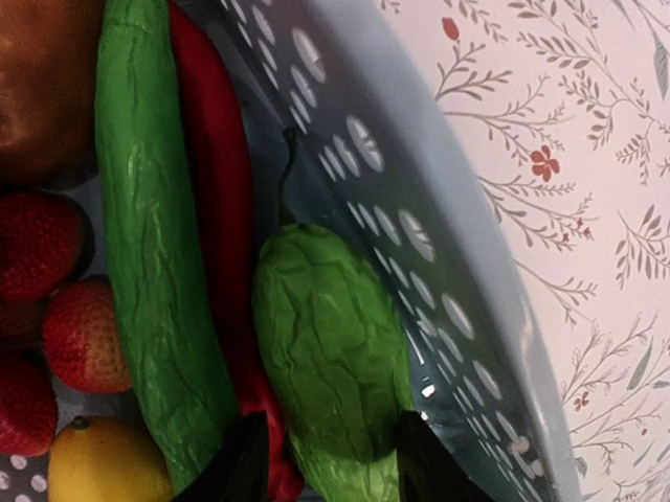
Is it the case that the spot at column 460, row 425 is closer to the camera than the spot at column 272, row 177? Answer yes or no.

no

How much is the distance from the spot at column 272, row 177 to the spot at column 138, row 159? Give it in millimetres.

about 52 millimeters

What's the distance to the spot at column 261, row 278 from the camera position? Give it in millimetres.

about 81 millimeters

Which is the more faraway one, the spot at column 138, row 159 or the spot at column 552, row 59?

the spot at column 552, row 59

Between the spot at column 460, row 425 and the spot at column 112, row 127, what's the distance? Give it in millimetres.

about 162 millimeters

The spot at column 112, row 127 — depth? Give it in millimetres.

about 65 millimeters

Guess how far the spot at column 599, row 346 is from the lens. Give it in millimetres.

about 141 millimeters

